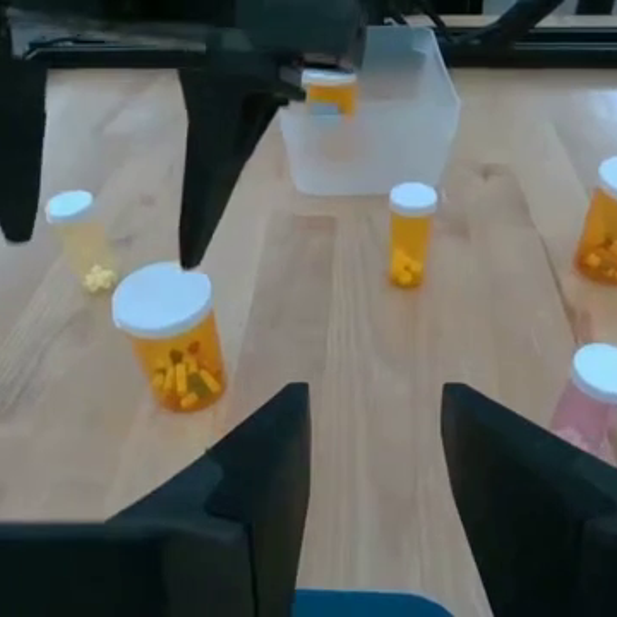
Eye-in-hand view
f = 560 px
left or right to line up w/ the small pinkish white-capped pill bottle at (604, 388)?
right
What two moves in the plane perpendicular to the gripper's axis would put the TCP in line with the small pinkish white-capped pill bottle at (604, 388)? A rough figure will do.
right: 0.10 meters, then down: 0.04 meters
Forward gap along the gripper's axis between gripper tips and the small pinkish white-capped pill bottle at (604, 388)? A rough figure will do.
about 0.09 meters
